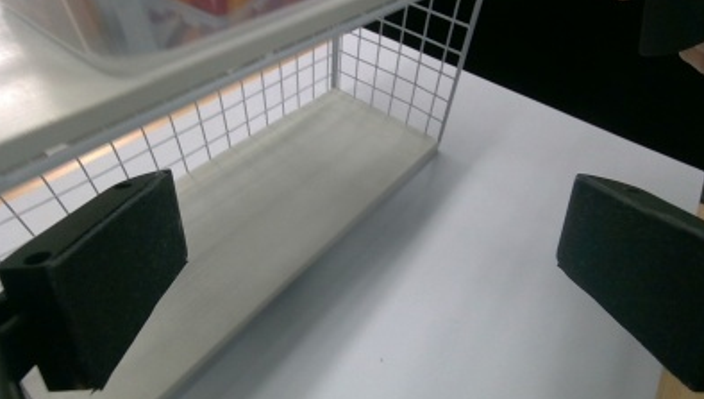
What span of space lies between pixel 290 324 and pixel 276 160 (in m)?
0.167

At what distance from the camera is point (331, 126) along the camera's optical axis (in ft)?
1.411

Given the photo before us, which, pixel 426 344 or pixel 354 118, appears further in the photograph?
pixel 354 118

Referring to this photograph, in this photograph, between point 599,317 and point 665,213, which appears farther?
point 599,317

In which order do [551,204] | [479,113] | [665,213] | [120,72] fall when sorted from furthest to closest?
[479,113]
[551,204]
[120,72]
[665,213]

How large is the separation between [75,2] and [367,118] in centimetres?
34.5

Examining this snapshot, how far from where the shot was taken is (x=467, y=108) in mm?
501

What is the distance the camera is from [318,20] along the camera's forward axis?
184 mm

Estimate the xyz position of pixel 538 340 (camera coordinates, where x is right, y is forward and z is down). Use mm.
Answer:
(141, 296, 107)

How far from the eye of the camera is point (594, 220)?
0.080 metres

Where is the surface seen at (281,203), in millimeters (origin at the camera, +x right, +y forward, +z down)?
(-64, 349, 3)

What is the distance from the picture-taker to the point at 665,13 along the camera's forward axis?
0.132 meters

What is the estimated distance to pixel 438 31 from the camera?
85.3 cm

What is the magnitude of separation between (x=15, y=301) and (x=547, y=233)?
0.391 meters

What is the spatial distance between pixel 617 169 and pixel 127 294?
505 millimetres

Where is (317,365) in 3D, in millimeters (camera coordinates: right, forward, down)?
(-24, 271, 116)

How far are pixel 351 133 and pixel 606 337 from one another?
293 mm

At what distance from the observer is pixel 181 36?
13.8 cm

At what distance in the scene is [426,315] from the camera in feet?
0.993

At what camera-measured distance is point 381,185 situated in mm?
374

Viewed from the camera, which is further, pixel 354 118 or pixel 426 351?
pixel 354 118

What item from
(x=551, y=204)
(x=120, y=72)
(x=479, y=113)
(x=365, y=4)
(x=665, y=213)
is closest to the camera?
(x=665, y=213)
